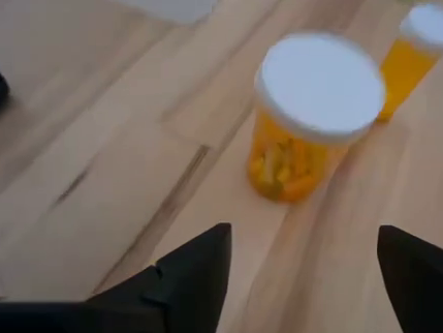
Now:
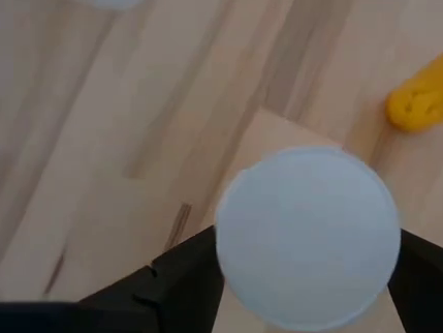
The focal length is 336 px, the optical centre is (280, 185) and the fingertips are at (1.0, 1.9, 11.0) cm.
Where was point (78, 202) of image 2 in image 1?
[112, 133]
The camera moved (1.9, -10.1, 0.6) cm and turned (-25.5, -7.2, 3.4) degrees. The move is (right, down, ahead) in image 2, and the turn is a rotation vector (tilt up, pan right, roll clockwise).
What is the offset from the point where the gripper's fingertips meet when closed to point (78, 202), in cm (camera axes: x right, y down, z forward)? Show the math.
In image 1: (112, 133)
Lens distortion: small
With the camera's turn undone = (112, 133) rotated by (25.5, 7.2, -3.4) degrees = (130, -24)
Disparity in y = -24 - 202 = -226 px
Pixels from centre = -24 - 185 = -209 px
Depth = (focal length * move down - pixels from centre * move ahead) / disparity = (336 * (-10.1) - (-209) * 0.6) / (-226) = (-3393.6 - (-125.4)) / (-226) = -3268.2 / (-226) = 14.5 cm
Right of the camera = (x - centre x) * depth / focal length = (78 - 280) * 14.5 / 336 = -8.7 cm
Down from the camera = (y - centre y) * depth / focal length = (202 - 185) * 14.5 / 336 = 0.7 cm
From the fingertips = (right, down, depth) - fingertips = (-8.7, 0.7, 14.5) - (1.0, 1.9, 11.0) = (-9.7, -1.2, 3.5) cm
Between the fingers? no
